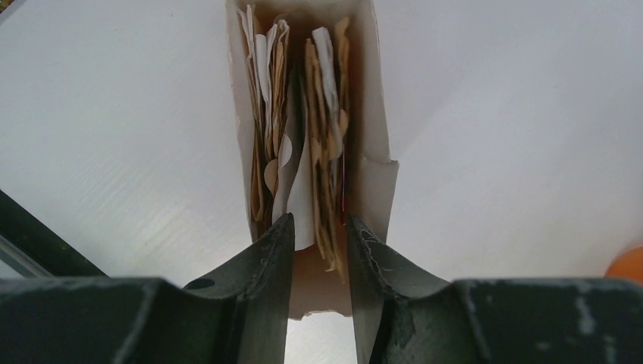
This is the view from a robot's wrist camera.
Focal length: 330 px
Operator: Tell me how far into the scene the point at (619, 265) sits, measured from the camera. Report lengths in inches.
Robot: Roughly 12.0 in.
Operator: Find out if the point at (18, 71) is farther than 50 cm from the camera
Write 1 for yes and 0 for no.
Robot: 0
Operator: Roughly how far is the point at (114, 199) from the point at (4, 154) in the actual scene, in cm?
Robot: Roughly 8.0 cm.
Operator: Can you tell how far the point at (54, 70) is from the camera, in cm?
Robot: Roughly 23.1 cm.
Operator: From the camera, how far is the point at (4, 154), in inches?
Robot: Roughly 9.2 in.
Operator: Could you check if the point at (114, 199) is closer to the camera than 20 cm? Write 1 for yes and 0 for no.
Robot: 0
